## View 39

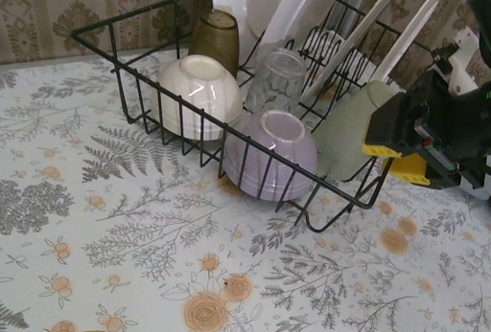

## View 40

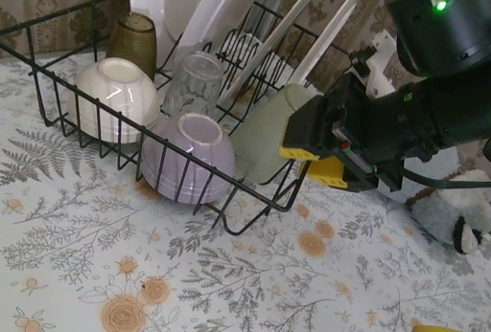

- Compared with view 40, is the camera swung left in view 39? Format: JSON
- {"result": "yes"}
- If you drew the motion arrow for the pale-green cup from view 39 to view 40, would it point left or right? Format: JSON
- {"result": "left"}
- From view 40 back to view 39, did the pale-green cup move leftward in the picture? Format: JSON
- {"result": "no"}
